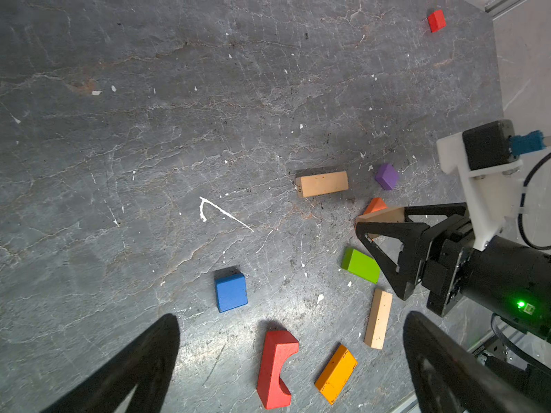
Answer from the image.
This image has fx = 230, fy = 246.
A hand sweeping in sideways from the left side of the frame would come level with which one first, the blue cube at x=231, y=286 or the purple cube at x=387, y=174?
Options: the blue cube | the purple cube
the blue cube
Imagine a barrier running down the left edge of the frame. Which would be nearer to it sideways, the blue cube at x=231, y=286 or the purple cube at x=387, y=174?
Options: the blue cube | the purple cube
the blue cube
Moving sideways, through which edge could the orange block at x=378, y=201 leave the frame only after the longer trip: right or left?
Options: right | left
left
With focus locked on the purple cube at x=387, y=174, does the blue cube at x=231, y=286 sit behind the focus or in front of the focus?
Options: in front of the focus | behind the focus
in front of the focus
